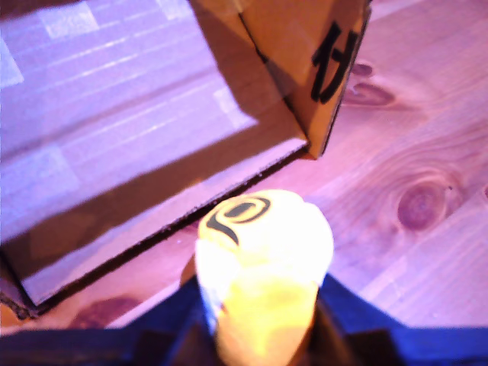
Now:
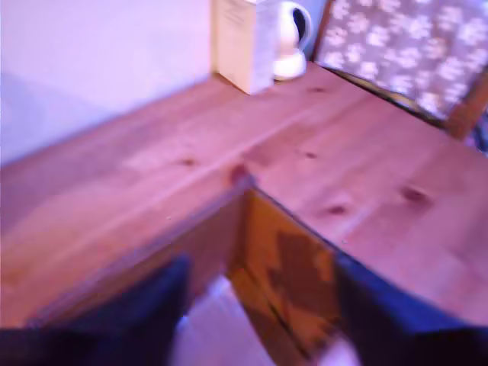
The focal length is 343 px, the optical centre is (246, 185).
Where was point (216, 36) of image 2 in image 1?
out of view
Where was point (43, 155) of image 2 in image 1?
out of view
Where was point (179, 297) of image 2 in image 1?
on the gripper
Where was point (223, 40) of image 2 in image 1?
out of view
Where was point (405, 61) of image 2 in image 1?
out of view
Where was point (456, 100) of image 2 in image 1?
out of view
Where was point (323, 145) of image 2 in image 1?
out of view
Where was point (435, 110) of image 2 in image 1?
out of view
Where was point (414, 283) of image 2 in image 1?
[469, 64]
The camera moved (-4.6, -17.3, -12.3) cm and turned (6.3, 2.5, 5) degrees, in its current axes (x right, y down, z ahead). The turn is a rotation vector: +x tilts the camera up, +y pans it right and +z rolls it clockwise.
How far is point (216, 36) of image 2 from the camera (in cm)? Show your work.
Same point in image 1: out of view, so can't triangulate
Depth: about 57.4 cm
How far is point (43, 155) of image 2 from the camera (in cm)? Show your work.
Same point in image 1: out of view, so can't triangulate
Depth: about 47.8 cm
